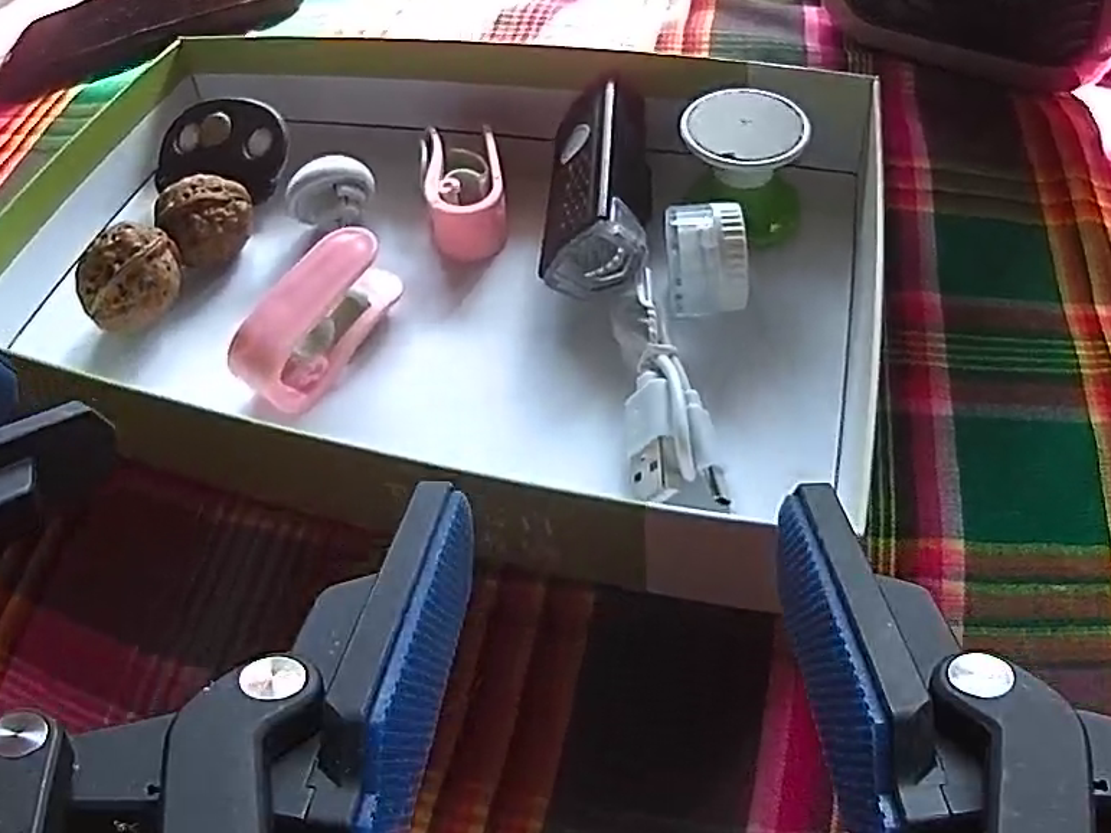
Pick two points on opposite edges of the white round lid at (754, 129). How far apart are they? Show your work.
True span ≈ 3.4 cm
Opposite edges: (680, 132), (810, 127)
Apparent span = √((810 − 680)² + (132 − 127)²) = 130 px
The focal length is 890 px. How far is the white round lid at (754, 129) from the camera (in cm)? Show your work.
Depth = focal length × true span / apparent span = 890 × 3.4 / 130 = 23.3 cm
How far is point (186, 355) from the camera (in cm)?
22.2
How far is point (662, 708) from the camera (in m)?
0.16
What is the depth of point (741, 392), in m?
0.21
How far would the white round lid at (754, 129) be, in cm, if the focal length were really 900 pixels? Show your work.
Depth = focal length × true span / apparent span = 900 × 3.4 / 130 = 23.5 cm
